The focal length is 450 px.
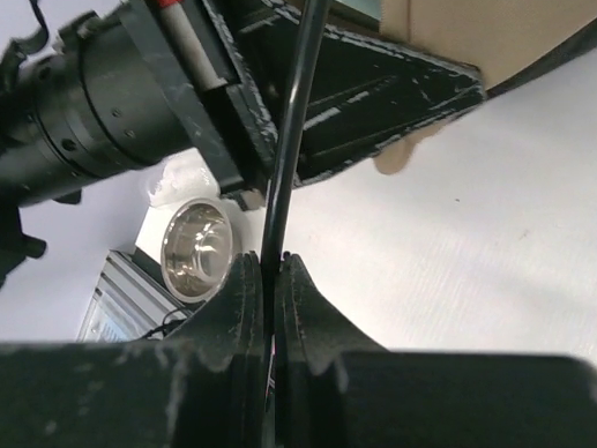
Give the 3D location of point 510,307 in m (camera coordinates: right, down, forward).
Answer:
(0.178, 0.070, 0.389)

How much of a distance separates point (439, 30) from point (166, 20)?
9.4cm

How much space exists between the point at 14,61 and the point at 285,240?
39.8cm

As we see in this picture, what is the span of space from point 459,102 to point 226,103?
0.086 metres

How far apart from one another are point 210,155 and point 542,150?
341mm

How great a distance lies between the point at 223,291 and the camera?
0.106 metres

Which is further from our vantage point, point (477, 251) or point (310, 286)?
point (477, 251)

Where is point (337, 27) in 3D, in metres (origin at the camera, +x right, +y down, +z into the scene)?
(0.013, -0.065, 0.147)

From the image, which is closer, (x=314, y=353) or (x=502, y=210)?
(x=314, y=353)

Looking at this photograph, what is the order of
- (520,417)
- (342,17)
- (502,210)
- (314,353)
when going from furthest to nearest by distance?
1. (502,210)
2. (342,17)
3. (314,353)
4. (520,417)

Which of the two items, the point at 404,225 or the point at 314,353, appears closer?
the point at 314,353

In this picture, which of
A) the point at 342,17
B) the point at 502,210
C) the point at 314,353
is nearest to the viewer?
the point at 314,353

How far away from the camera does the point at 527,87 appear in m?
0.410

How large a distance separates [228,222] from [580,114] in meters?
0.374

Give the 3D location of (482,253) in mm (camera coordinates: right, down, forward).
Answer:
(163, 26, 409)

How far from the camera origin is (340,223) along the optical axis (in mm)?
499

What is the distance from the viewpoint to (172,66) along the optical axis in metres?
0.137

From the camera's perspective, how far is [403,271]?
0.448 meters

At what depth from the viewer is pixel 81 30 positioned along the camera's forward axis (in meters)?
0.160

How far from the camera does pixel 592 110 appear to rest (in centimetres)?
37.8

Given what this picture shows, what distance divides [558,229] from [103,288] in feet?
2.196

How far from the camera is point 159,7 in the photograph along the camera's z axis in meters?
0.131

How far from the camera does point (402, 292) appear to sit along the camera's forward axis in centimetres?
44.6
